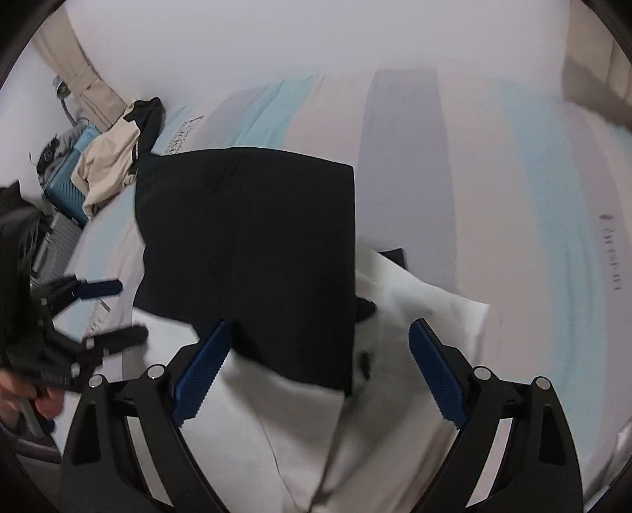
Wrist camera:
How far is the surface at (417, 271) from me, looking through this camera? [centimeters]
27.5
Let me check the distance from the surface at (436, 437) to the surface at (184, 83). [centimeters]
110.2
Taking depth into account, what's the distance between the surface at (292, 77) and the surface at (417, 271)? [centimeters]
63.9
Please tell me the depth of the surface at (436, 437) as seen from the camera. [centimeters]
17.2
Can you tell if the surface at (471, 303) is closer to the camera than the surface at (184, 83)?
yes
